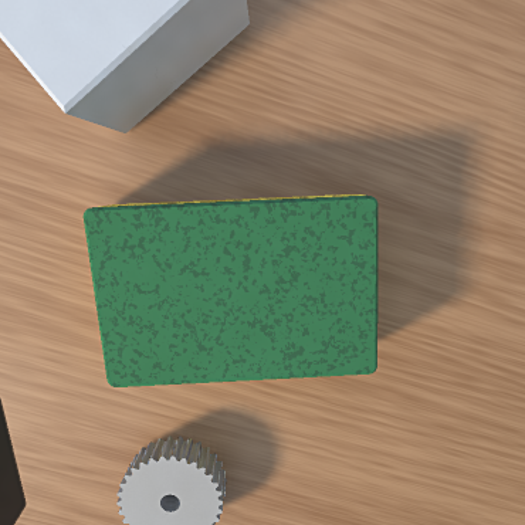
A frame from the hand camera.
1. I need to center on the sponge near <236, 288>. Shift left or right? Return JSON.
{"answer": "left"}
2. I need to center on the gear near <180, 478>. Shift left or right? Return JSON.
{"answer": "left"}
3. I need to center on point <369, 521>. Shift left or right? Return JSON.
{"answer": "right"}
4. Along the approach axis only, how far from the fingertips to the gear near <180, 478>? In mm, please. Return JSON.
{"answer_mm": 79}
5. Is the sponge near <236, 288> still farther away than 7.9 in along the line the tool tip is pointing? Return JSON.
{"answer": false}
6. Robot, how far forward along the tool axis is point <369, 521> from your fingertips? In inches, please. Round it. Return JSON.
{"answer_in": 4}
